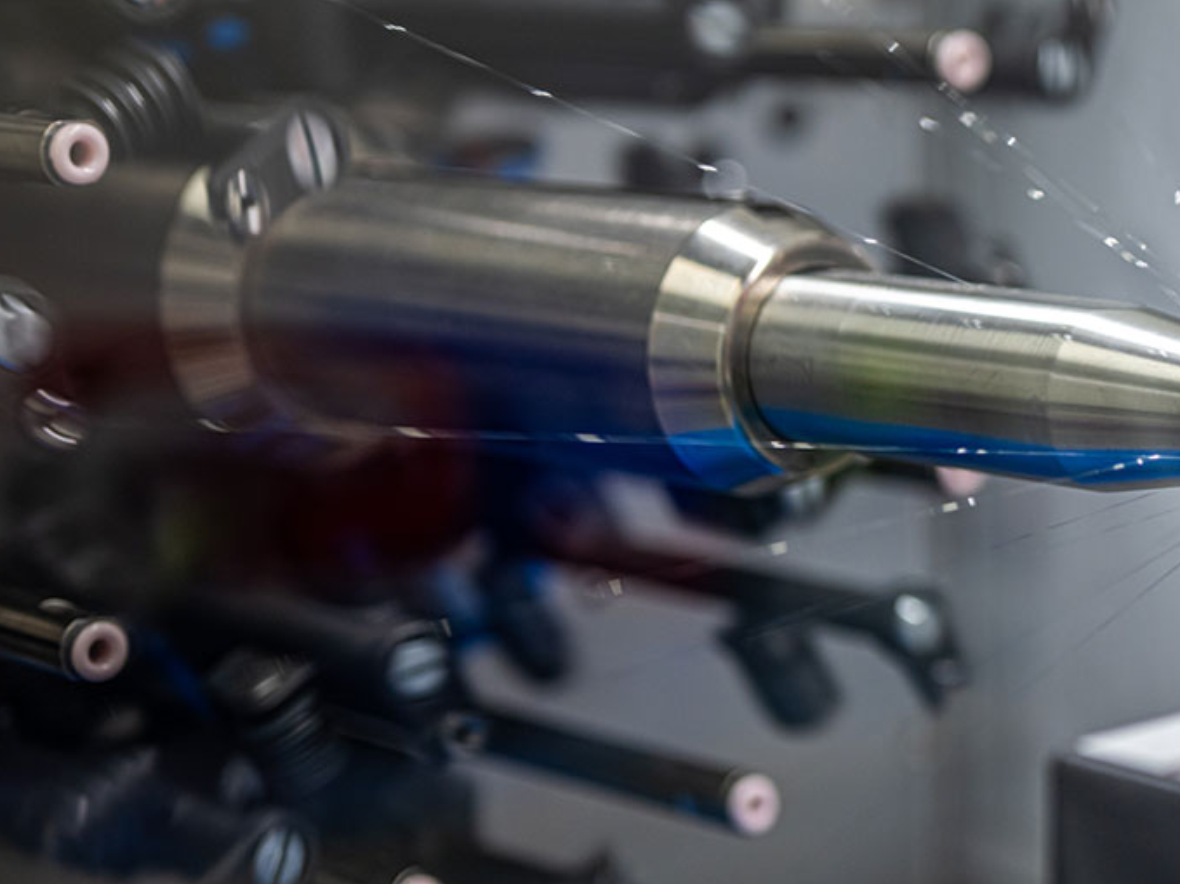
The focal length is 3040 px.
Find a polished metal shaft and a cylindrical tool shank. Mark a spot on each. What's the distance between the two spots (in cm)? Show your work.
Polished metal shaft: at (734, 343), depth ≈ 44.3 cm
Cylindrical tool shank: at (527, 316), depth ≈ 46.1 cm
Gap across the image ≈ 3.3 cm
Depth gap = 46.1 − 44.3 = 1.8 cm
Straight-line distance = √(gap across the image² + depth gap²) = √(3.3² + 1.8²) = 3.8 cm
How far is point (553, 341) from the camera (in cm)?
45.9
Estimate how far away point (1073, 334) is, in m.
0.42
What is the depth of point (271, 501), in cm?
56.5
